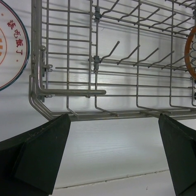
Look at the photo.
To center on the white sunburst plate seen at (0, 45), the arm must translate left.
